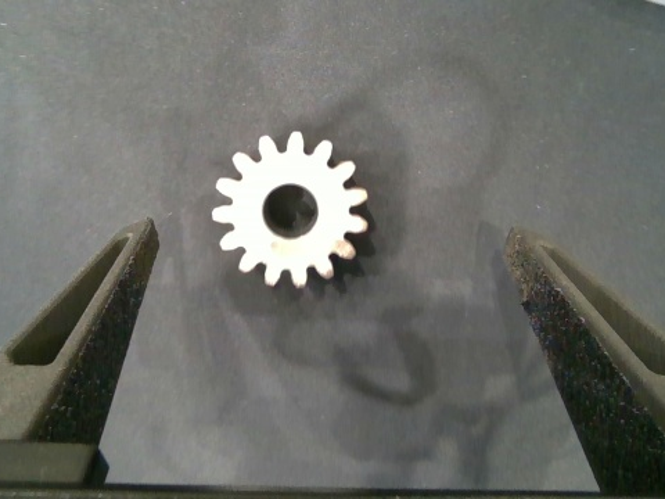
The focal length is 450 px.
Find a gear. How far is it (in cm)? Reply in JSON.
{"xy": [311, 237], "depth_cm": 12.9}
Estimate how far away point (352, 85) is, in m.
0.139
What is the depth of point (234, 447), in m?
0.163
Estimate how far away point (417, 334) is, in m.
0.155
